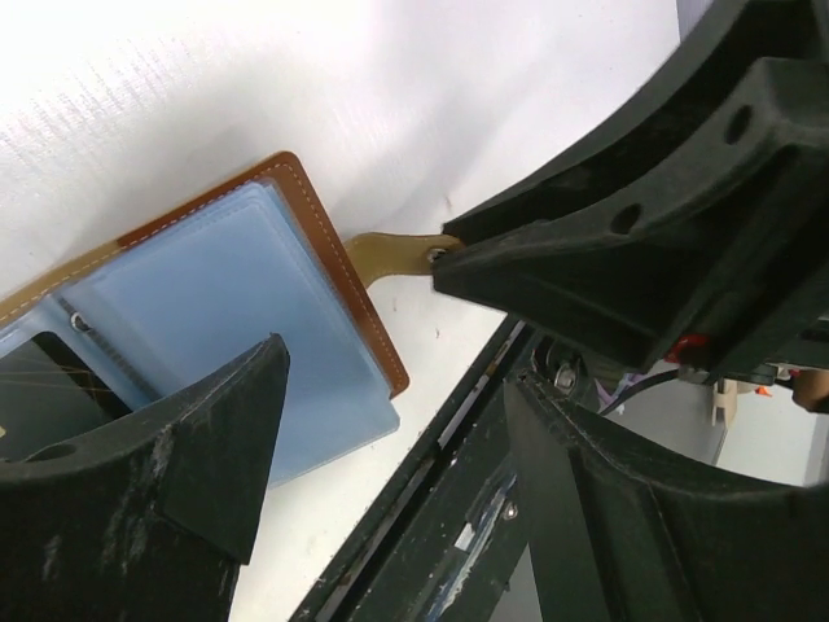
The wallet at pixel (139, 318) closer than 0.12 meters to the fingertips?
Yes.
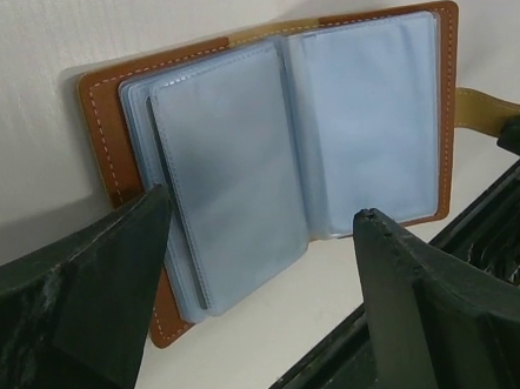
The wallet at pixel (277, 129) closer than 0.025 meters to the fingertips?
No.
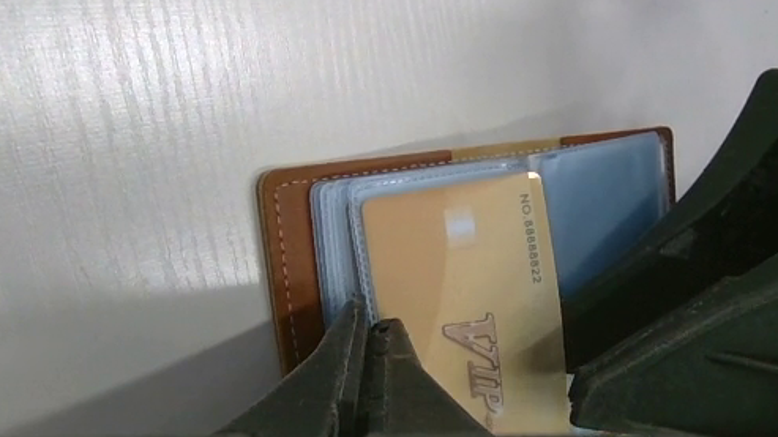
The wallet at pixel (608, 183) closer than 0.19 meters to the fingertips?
Yes.
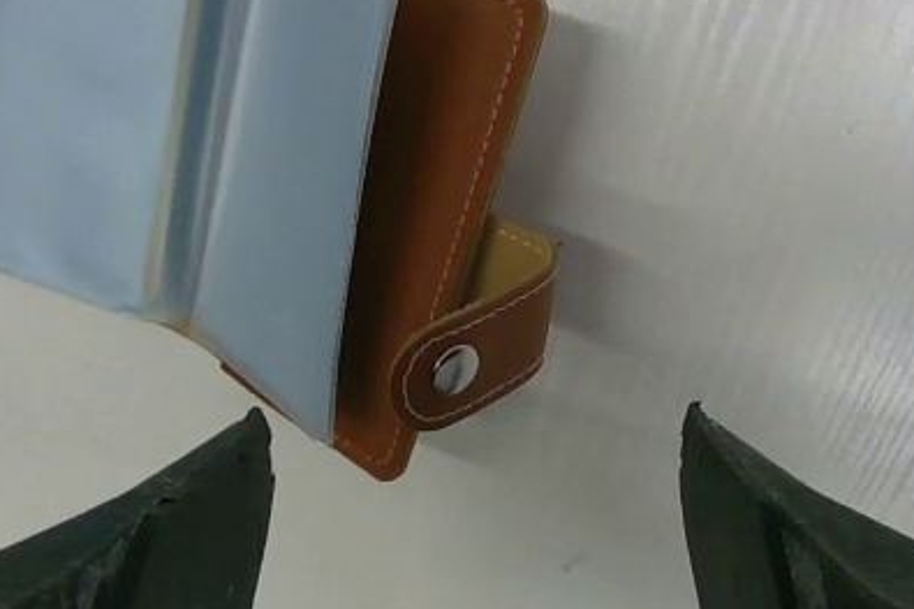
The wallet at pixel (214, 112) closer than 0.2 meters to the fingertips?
Yes.
